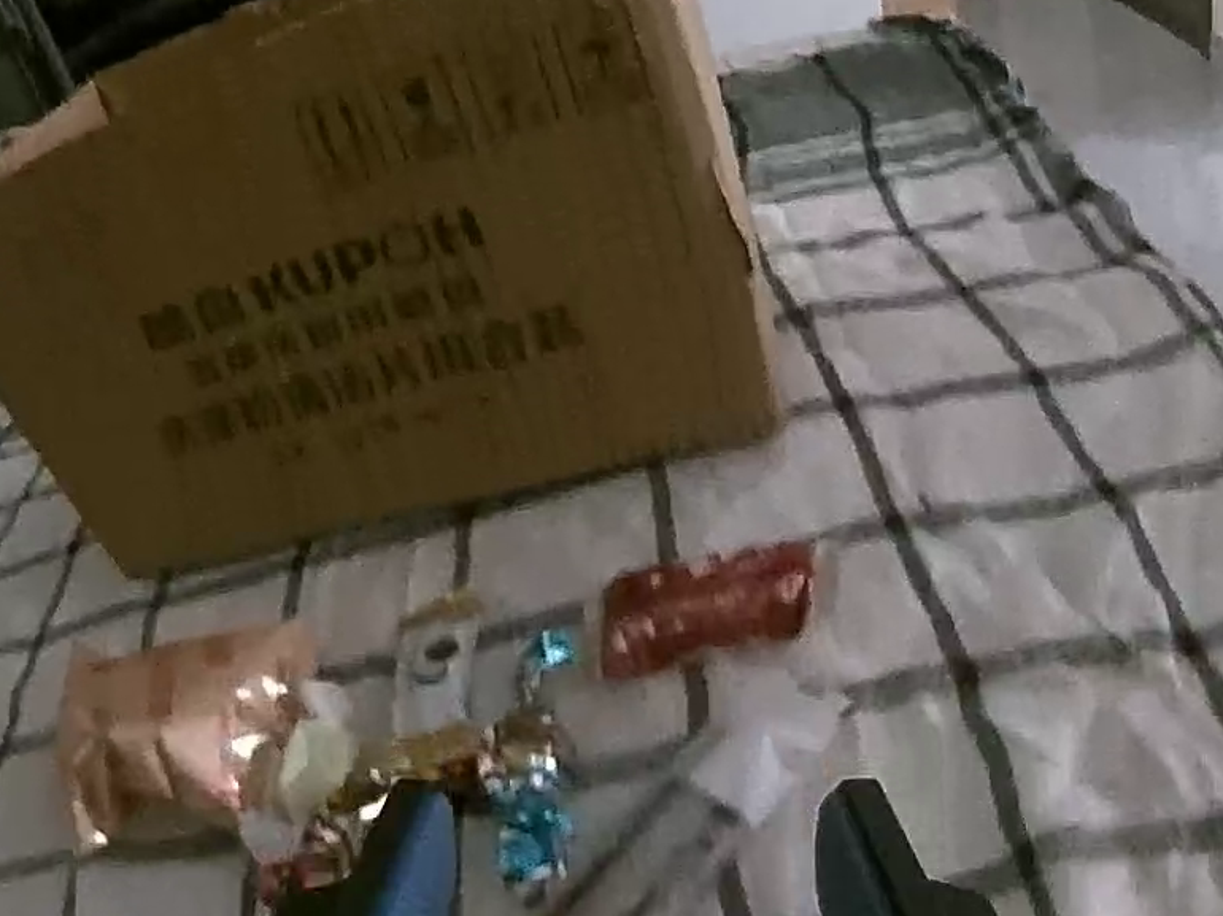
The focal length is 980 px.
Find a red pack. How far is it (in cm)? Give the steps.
Position in the image: (709, 615)
Opposite edges: (599, 631), (817, 589)
Apparent size = sqrt((817 - 599)**2 + (631 - 589)**2) = 222 px
Real size ~ 5.1 cm
Depth = focal length * real size / apparent size = 980 * 5.1 / 222 = 22.5 cm
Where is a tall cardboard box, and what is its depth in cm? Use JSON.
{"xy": [367, 305], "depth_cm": 24.2}
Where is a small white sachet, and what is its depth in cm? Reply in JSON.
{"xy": [439, 662], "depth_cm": 24.1}
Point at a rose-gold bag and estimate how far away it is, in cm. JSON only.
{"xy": [185, 734], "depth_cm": 22.1}
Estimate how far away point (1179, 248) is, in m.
1.499
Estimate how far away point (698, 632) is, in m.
0.225
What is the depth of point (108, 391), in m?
0.257
